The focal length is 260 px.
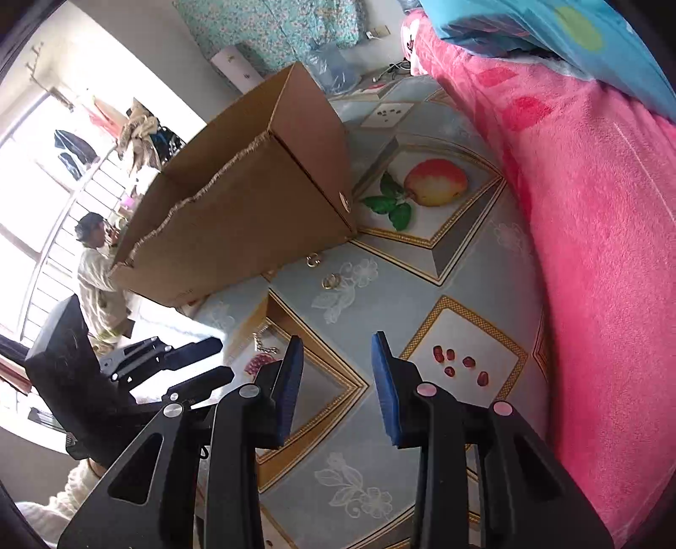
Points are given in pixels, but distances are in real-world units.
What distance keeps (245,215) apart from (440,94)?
289mm

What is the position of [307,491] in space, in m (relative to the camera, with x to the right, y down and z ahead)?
(-0.018, 0.139, 0.131)

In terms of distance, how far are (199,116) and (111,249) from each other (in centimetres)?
107.4

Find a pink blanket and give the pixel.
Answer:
[600,254]

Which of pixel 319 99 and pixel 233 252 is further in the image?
pixel 319 99

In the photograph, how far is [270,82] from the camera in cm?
25.9

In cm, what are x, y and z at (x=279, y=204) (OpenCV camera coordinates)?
(-3.9, -5.3, 17.3)

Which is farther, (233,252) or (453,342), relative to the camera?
(233,252)

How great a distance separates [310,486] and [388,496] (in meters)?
0.053

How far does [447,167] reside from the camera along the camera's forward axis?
0.645 feet

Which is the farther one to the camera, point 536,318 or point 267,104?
point 267,104

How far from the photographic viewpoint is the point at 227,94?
160.8 centimetres

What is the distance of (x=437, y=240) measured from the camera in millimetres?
171

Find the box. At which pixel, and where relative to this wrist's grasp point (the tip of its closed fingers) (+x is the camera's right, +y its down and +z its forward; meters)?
(254,220), offset (-0.061, -0.081, 0.055)

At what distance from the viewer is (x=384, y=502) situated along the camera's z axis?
0.108 m

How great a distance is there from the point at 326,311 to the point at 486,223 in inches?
5.21

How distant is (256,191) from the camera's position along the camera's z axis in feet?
0.529

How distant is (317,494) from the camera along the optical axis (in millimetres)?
127

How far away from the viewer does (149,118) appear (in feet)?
4.746
